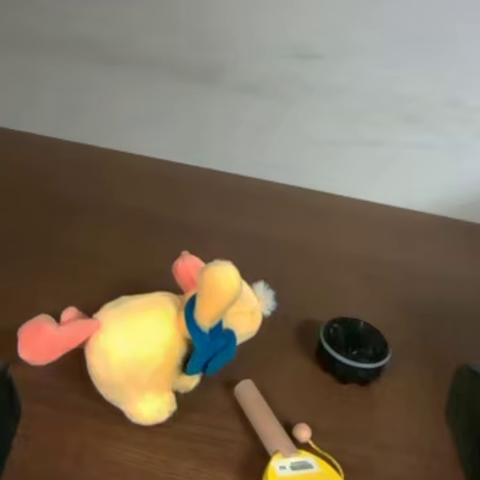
1. To put the yellow plush duck @ 148,330 dead centre, is aiming the camera a bit more to the left the correct fix?
(a) yes (b) no
(a)
2. If this photo were cropped to just its right half, would most of the yellow plush duck @ 148,330 survive the crop?
(a) no (b) yes
(a)
